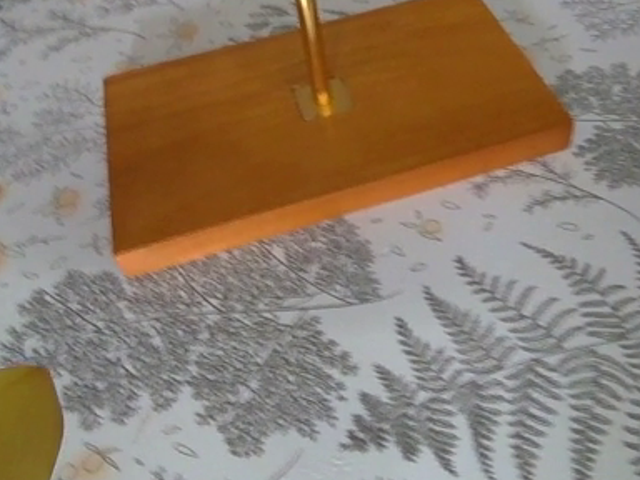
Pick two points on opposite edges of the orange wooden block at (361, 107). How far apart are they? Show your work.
Real span ≈ 20.9 cm
Opposite edges: (111, 179), (528, 60)
Span in pixels = √((528 - 111)² + (179 - 60)²) = 434 px
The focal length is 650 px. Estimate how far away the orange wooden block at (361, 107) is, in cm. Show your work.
Distance = focal length · real span / span in pixels = 650 · 20.9 / 434 = 31.3 cm
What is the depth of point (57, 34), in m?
0.408
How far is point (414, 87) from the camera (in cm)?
32.3
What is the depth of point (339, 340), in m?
0.255
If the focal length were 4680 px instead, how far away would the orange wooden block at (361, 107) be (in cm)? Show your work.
Distance = focal length · real span / span in pixels = 4680 · 20.9 / 434 = 225.4 cm
